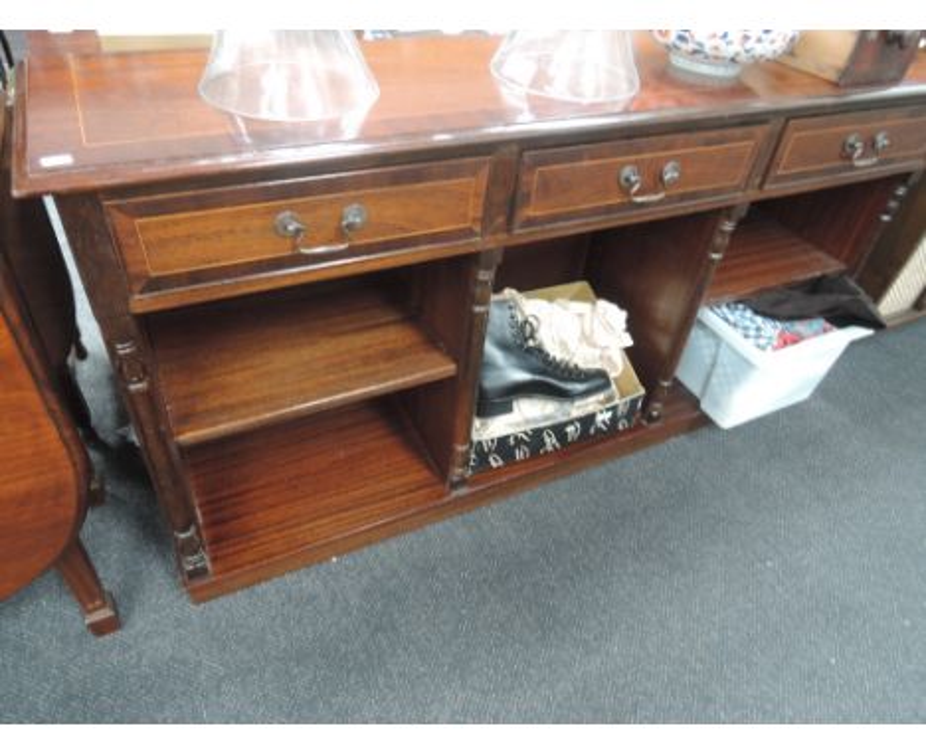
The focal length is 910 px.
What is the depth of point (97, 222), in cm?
113.5
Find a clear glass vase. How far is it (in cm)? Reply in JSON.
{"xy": [287, 76], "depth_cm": 126.4}
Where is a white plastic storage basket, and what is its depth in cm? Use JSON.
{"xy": [754, 369], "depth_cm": 184.7}
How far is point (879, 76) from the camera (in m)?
1.552
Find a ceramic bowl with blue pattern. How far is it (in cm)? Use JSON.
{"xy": [723, 48], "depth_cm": 142.8}
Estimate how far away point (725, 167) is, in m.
1.488
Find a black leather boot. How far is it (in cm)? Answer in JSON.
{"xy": [527, 367], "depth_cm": 170.9}
